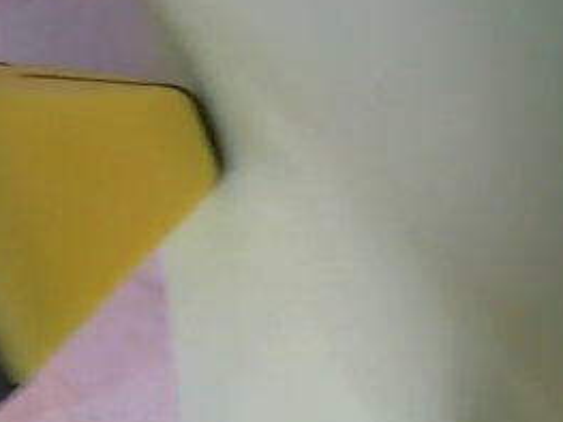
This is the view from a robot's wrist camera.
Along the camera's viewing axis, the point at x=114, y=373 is 19 cm out.
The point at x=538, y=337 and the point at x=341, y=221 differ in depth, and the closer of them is the point at x=538, y=337.
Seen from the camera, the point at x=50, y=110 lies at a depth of 10 cm.
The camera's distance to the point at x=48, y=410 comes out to 25 cm.
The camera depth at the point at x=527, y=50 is 7 cm.
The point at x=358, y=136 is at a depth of 10 cm.
